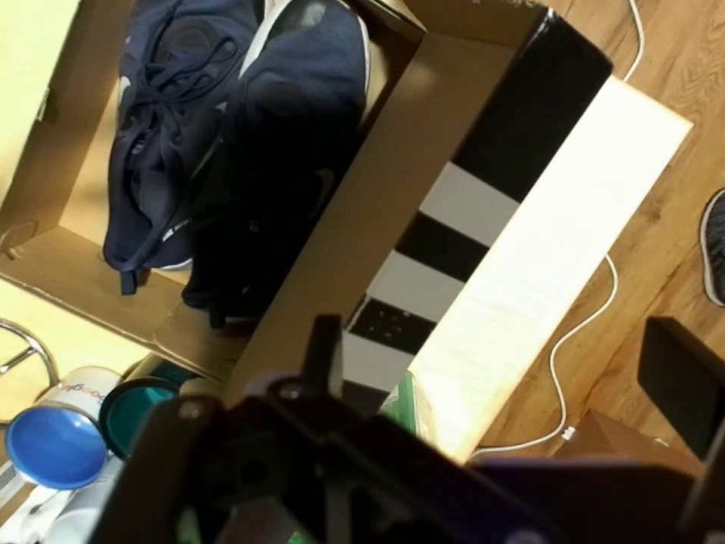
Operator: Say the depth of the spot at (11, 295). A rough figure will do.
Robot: It's roughly 60 cm from the lens.
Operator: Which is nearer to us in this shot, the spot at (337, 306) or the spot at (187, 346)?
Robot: It looks like the spot at (337, 306) is nearer.
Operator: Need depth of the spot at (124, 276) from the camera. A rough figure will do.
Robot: The camera is 51 cm from the spot at (124, 276).
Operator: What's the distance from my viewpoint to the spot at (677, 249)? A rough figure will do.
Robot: Close to 134 cm.
